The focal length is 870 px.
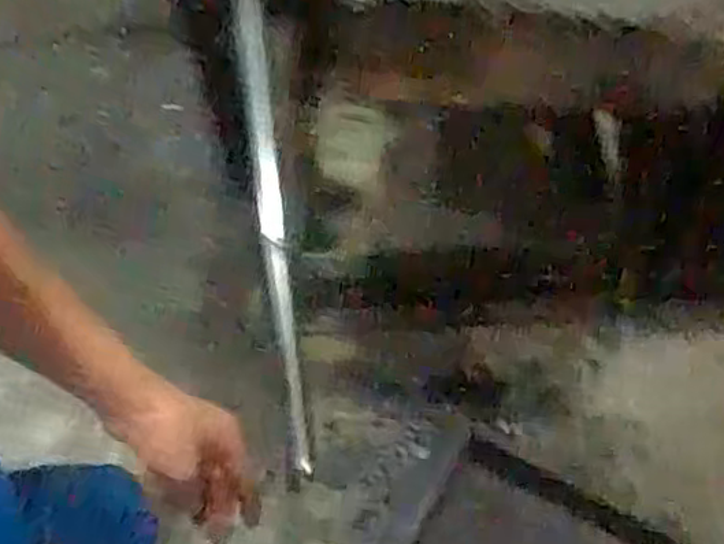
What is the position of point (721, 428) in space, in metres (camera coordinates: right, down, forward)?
(0.598, 0.259, 1.386)

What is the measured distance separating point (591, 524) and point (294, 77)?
33.29 inches

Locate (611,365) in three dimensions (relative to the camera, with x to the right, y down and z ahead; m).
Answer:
(0.427, 0.159, 1.450)

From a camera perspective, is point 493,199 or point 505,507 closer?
point 505,507

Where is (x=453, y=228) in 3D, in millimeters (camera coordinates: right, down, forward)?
(162, -75, 1516)

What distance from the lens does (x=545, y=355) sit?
4.830 ft

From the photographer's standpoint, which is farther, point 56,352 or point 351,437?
point 351,437

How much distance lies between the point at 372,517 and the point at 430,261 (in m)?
0.462

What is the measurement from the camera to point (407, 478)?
1.338 m

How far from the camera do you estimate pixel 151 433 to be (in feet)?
1.842

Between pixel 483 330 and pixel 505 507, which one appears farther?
pixel 483 330

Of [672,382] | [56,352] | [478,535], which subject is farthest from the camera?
[672,382]

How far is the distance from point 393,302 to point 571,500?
46.8cm

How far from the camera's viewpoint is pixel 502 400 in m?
1.369

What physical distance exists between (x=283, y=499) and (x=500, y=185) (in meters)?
0.629

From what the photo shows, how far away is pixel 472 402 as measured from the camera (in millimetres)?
1381

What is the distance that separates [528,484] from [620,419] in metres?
0.226

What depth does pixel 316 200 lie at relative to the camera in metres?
1.582

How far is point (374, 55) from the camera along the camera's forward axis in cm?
137.3

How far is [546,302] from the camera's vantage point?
1486 mm

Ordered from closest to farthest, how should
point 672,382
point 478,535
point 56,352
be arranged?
point 56,352
point 478,535
point 672,382

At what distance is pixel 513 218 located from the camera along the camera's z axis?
58.58 inches

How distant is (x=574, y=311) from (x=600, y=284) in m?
0.064
